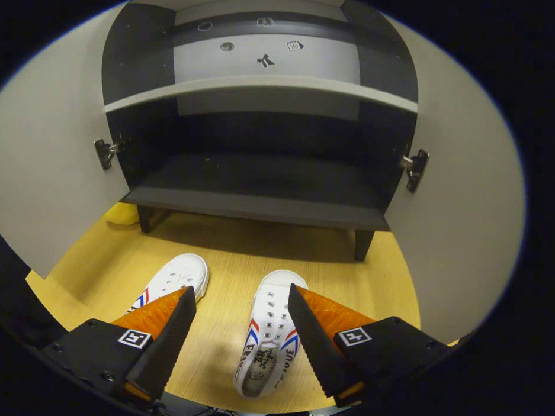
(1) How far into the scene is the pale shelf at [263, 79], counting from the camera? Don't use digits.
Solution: Fifteen centimetres
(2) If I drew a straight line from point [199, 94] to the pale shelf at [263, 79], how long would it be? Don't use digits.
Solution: Twenty-eight centimetres
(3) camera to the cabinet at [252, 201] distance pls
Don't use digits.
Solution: Twenty-six centimetres
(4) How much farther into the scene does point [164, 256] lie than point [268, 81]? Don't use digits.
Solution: Fourteen centimetres
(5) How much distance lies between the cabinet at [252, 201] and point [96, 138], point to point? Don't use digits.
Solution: Twenty-nine centimetres
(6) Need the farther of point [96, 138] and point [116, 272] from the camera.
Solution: Point [116, 272]
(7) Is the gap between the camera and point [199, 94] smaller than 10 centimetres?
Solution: No
